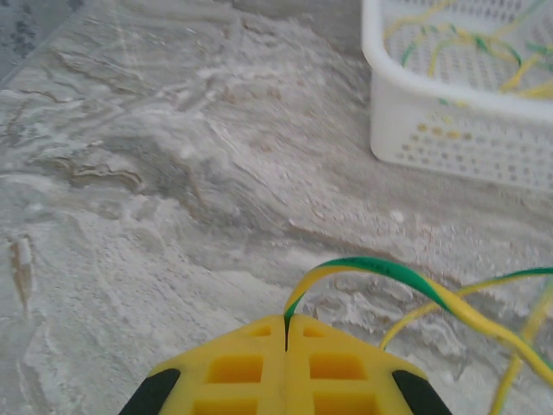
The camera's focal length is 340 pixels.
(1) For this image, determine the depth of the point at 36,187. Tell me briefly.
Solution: The point at 36,187 sits 246 millimetres from the camera.
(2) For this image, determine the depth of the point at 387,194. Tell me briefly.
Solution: The point at 387,194 sits 275 millimetres from the camera.
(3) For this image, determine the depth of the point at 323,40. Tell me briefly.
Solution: The point at 323,40 sits 395 millimetres from the camera.
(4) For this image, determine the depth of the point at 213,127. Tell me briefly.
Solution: The point at 213,127 sits 298 millimetres from the camera.
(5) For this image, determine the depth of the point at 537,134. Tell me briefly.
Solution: The point at 537,134 sits 210 millimetres from the camera.
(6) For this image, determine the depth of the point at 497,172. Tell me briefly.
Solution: The point at 497,172 sits 265 millimetres from the camera.
